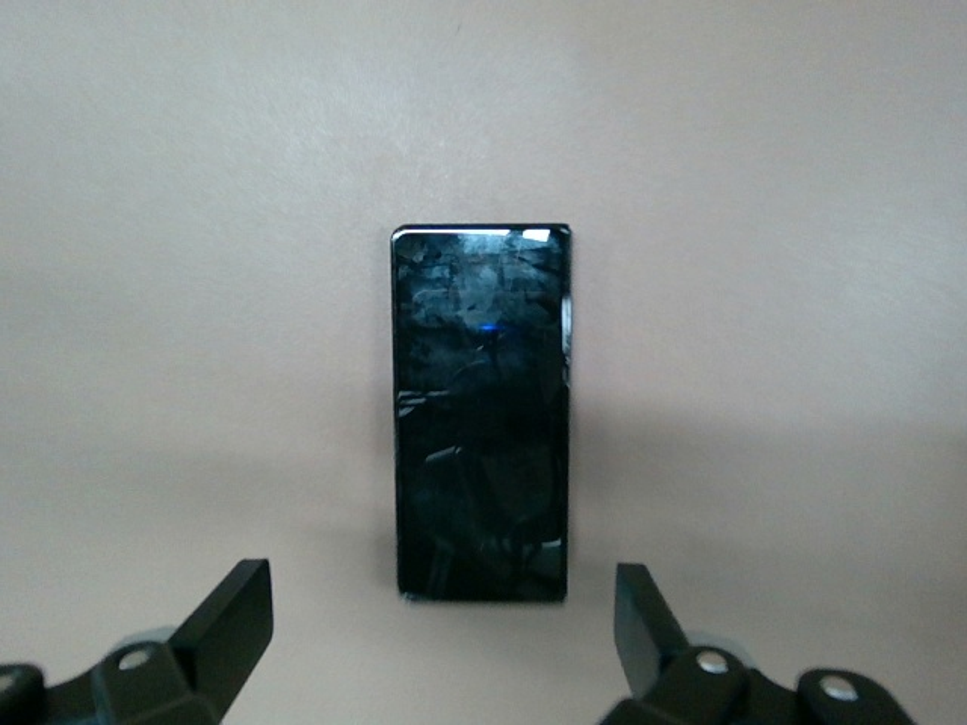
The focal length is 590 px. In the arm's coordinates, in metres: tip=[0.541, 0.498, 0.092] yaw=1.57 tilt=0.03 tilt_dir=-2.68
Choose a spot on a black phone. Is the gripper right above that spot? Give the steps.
Black phone: at (481, 290)
Going straight down, the gripper lands at: (460, 497)
Error right in the image ~ 0.010 m
Error up in the image ~ 0.082 m
Image right, in the arm's axes = (cos(yaw), sin(yaw)) = (cos(1.57), sin(1.57)) = (0.001, 1.000)
Image up, in the arm's axes = (-sin(yaw), cos(yaw)) = (-1.000, 0.001)
Move = error right * image right + error up * image up = 0.010 * (0.001, 1.000) + 0.082 * (-1.000, 0.001) = (-0.082, 0.010) m
New position = tip + move = (0.541, 0.498) + (-0.082, 0.010) = (0.459, 0.508) m
Distance to move = sqrt((-0.082)**2 + 0.010**2) = 0.083 m
Lined up (within 0.02 m)? 0.083 >= 0.02, so no
